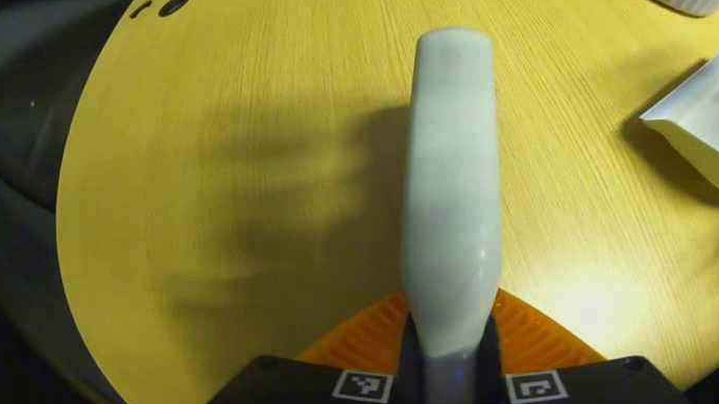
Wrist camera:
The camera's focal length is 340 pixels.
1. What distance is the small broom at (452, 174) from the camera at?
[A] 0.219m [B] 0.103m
B
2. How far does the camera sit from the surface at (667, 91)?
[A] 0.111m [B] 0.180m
B
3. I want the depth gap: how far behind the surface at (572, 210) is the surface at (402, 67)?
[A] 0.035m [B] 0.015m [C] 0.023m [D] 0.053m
D
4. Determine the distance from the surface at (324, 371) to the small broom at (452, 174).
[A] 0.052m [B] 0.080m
B
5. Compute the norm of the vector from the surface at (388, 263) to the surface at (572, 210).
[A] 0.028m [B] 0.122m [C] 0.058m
B
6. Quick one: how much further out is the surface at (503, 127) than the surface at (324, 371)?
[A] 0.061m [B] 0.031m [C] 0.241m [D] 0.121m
D
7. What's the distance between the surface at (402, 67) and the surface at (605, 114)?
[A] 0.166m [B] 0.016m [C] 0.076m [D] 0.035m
A
